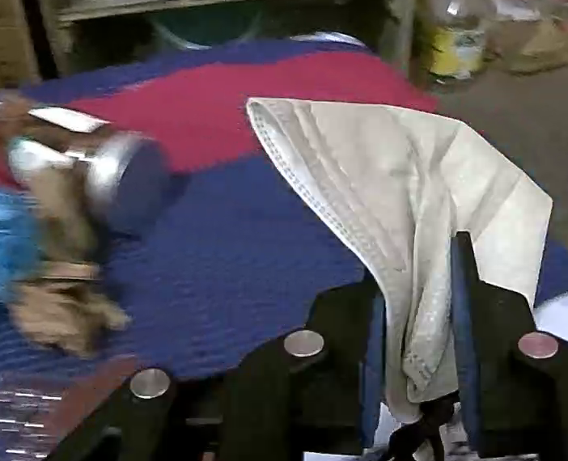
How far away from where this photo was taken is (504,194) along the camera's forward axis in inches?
5.28

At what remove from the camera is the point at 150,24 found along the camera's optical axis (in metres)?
1.010

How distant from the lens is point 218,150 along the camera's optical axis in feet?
1.069

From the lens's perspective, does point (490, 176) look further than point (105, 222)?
No

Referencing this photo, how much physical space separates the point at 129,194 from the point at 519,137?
3.497 feet

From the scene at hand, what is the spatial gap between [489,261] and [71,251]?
207mm

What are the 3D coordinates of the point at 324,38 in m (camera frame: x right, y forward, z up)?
(0.033, 0.422, 0.170)

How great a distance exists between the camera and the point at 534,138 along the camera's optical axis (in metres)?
1.083

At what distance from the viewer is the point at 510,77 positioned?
1.254 metres

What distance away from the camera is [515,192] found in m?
0.135

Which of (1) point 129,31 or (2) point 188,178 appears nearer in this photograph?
(2) point 188,178

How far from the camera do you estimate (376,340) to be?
88 mm

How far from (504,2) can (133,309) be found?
144.3cm

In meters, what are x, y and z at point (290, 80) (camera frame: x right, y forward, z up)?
(0.003, 0.367, 0.112)

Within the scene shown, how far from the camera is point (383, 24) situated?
39.58 inches

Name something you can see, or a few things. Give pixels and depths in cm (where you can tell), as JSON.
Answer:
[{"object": "toppled metal-lidded jar", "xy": [96, 163], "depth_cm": 25.7}, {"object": "desk", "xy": [226, 260], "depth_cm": 27.2}, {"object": "crumpled off-white cloth face mask", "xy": [412, 196]}]

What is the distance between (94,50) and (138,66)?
719 mm

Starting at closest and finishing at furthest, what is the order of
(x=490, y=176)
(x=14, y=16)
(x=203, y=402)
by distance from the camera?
(x=203, y=402) → (x=490, y=176) → (x=14, y=16)
